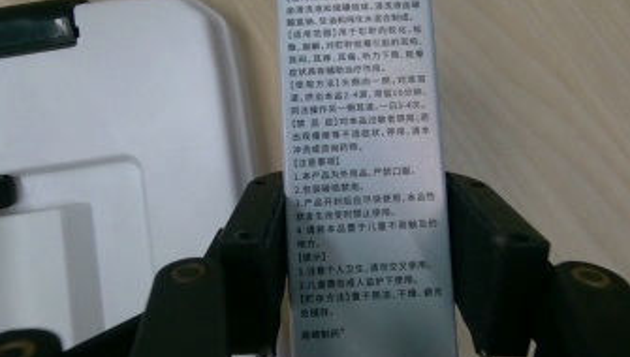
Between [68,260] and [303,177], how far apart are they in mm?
114

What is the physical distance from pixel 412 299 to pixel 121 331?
0.172 feet

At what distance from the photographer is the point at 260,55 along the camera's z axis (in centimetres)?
18.2

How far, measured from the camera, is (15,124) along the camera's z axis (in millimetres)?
153

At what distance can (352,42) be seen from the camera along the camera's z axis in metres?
0.086

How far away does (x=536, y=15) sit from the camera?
17.8cm

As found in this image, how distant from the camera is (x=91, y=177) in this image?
155 mm

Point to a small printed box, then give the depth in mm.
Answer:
[362,136], 85 mm

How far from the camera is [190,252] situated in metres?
0.150

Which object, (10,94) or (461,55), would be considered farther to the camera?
(461,55)

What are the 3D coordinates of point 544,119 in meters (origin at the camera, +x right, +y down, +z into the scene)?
(0.100, -0.026, 0.176)

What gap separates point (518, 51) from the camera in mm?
178

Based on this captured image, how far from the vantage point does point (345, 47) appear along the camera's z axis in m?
0.086

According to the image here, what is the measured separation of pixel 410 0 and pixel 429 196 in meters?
0.042

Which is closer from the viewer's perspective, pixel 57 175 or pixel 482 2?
pixel 57 175

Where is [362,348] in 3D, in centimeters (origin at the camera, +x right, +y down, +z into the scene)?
(0.9, 3.3, 8.0)

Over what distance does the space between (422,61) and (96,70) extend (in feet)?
0.411

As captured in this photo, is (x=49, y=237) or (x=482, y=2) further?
(x=482, y=2)
